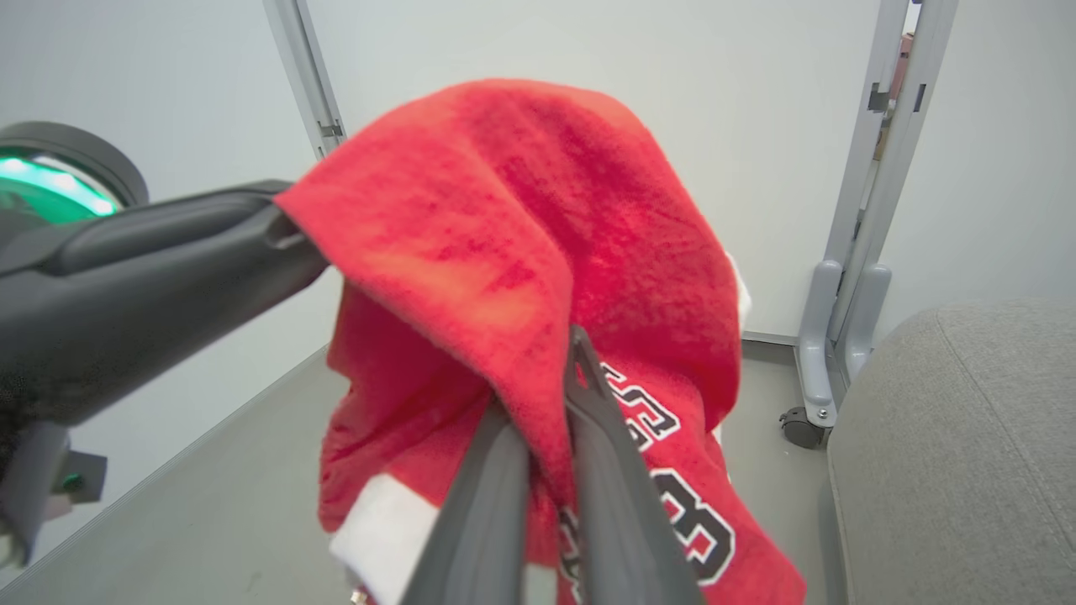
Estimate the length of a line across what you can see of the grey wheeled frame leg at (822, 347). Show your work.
True size ≈ 29.4 cm
Edges: (802, 445), (840, 264)
Size in the image = sqrt((840 - 802)^2 + (445 - 264)^2) = 185 px
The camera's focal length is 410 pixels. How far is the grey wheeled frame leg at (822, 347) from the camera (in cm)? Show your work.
Distance from the camera = focal length * true size / size in the image = 410 * 29.4 / 185 = 65.2 cm
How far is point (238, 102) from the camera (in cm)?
67.0
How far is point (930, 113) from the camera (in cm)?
52.2
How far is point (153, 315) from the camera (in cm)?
7.5
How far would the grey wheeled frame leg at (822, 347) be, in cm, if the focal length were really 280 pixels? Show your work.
Distance from the camera = focal length * true size / size in the image = 280 * 29.4 / 185 = 44.5 cm
